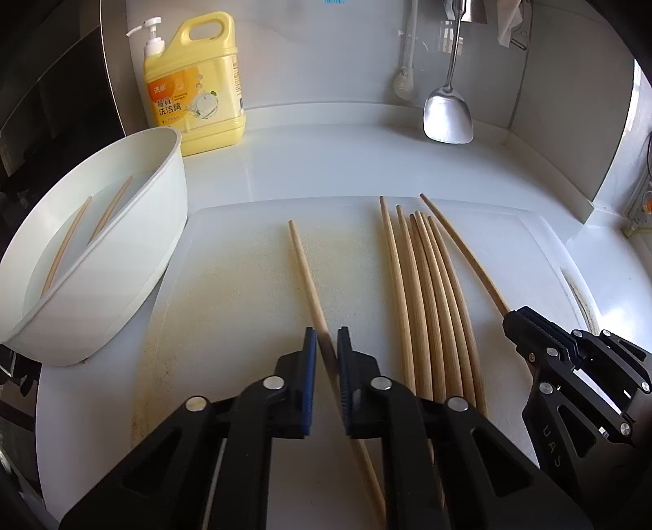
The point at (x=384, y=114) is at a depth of 365 mm.
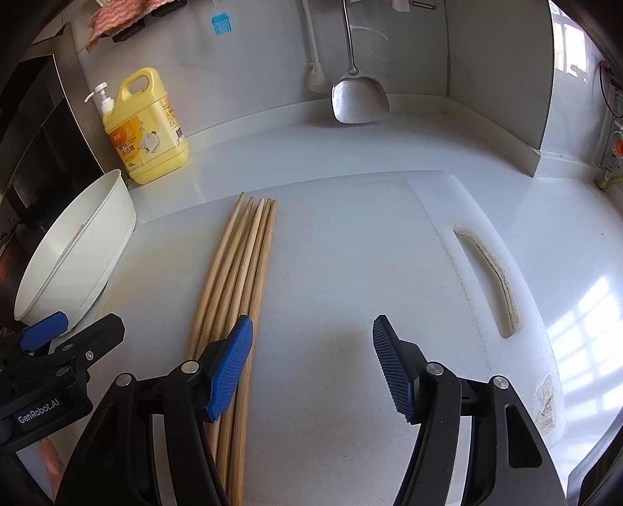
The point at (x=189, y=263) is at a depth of 190 mm.
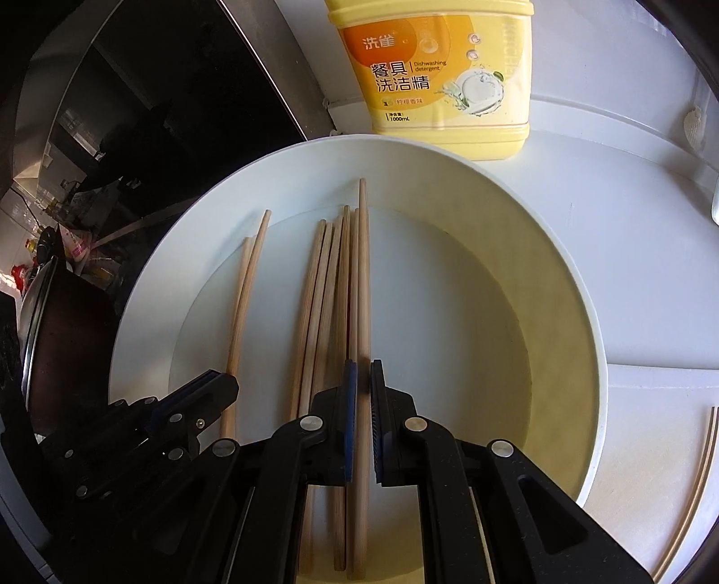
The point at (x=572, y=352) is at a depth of 83 mm.
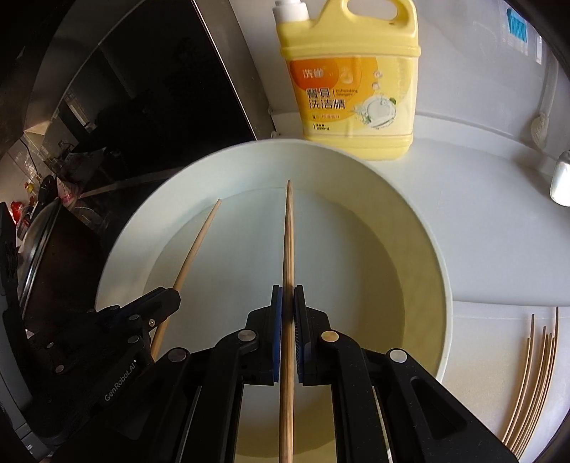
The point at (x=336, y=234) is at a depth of 188 mm.
